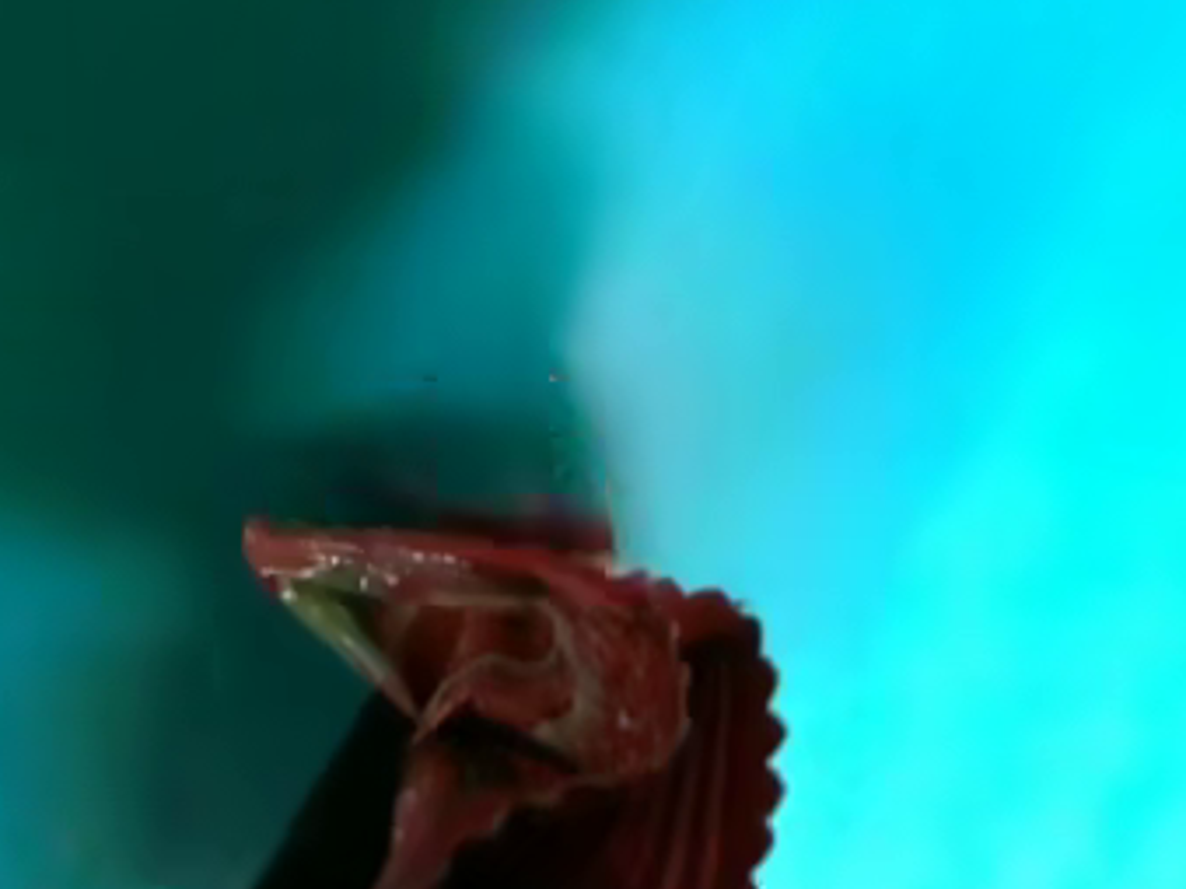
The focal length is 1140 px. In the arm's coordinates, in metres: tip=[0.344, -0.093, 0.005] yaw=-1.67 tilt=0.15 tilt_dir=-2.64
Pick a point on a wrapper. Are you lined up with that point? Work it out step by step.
Wrapper: at (544, 708)
Where the gripper would land: (420, 642)
Error right in the image: about 0.008 m
Error up in the image: about 0.014 m (measured in the arm's xy plane; from this camera angle, the point appears below the landing spot)
Image right, in the arm's axes = (cos(yaw), sin(yaw)) = (cos(-1.67), sin(-1.67)) = (-0.099, -0.995)
Image up, in the arm's axes = (-sin(yaw), cos(yaw)) = (0.995, -0.099)
Move = error right * image right + error up * image up = 0.008 * (-0.099, -0.995) + 0.014 * (0.995, -0.099) = (0.013, -0.009) m
Goal = tip + move = (0.344, -0.093) + (0.013, -0.009) = (0.357, -0.102) m
Distance to move = sqrt(0.013^2 + (-0.009)^2) = 0.016 m
Lined up (within 0.02 m)? 0.016 < 0.02, so yes
